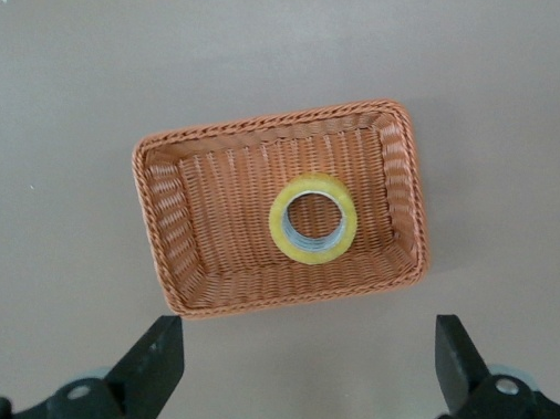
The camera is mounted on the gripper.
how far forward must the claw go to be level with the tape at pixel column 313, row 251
Still 37.5 cm.
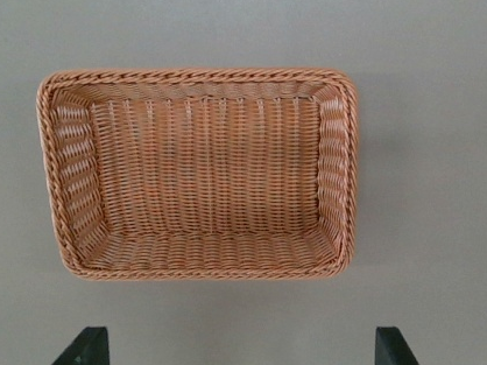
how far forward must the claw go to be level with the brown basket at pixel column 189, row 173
Still 39.9 cm.
